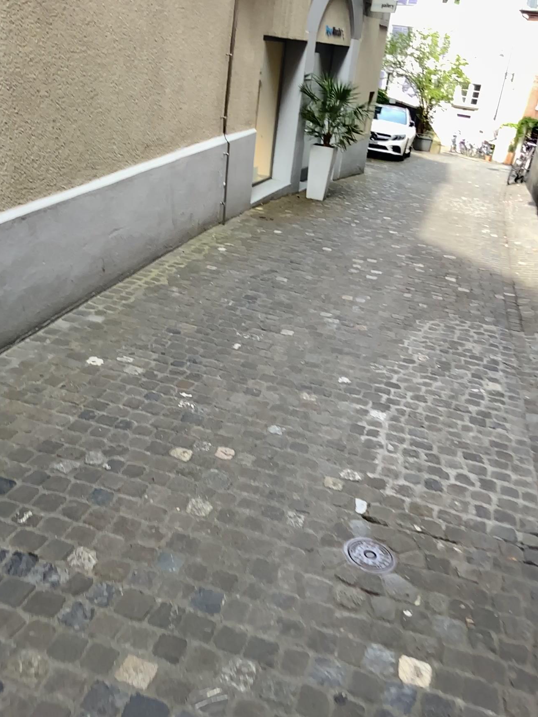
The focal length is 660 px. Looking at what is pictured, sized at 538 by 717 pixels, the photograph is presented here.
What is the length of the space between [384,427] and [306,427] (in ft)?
1.28

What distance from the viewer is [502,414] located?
3495mm

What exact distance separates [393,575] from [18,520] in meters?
1.28

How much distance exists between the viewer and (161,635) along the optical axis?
186 centimetres

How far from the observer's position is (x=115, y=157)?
4.13 metres

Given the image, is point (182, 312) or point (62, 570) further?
point (182, 312)

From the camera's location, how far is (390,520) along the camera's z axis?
2526 millimetres

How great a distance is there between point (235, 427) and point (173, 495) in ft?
2.00

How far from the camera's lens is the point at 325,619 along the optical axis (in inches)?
79.3

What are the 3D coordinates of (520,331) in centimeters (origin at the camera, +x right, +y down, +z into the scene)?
(183, -20, 480)

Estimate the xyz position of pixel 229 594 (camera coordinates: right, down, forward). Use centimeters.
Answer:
(-12, 74, 205)

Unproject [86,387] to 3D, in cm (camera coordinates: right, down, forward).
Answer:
(-87, 14, 313)

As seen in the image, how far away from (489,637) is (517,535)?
0.60 metres

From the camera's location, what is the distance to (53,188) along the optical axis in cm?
348

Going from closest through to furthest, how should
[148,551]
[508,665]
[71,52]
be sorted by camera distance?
[508,665] → [148,551] → [71,52]

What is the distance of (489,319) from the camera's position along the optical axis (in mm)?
4979

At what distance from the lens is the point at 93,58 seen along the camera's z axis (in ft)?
12.0

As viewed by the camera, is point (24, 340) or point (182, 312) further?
point (182, 312)

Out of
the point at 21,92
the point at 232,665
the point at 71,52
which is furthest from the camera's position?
the point at 71,52

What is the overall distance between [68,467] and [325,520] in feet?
3.29

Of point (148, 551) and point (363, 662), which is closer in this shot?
point (363, 662)

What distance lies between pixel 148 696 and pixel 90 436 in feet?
4.20

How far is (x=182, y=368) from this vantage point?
3474mm
